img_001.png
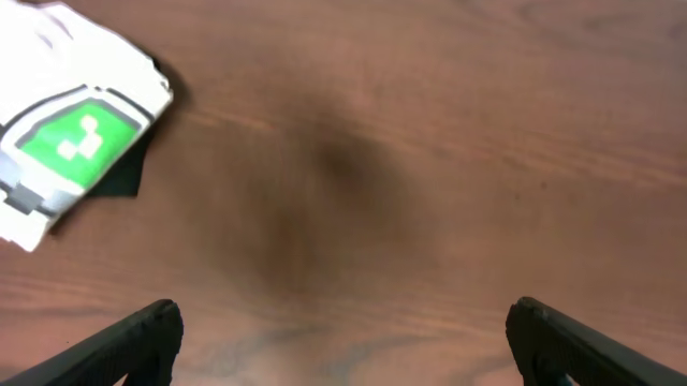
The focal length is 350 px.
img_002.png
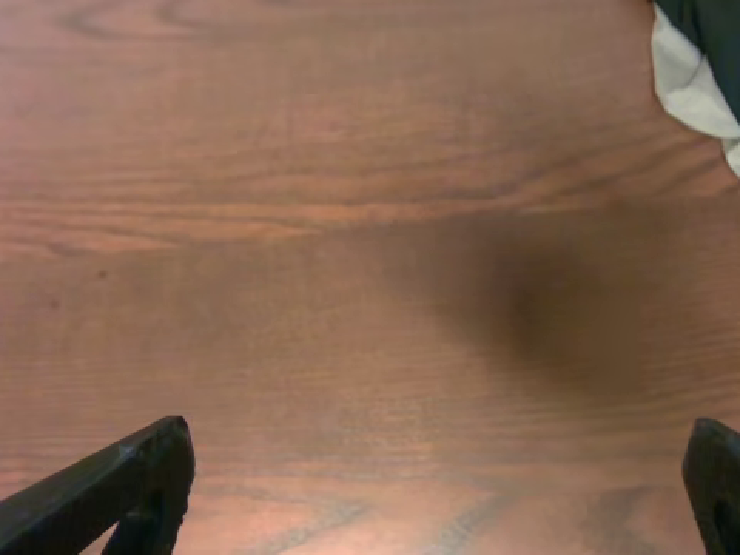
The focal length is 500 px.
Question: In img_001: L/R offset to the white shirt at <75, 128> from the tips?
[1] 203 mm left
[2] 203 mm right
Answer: 1

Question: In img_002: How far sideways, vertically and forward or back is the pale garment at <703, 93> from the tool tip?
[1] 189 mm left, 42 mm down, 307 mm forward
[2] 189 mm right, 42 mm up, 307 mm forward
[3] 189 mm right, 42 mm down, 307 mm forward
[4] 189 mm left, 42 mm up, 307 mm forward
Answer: 2

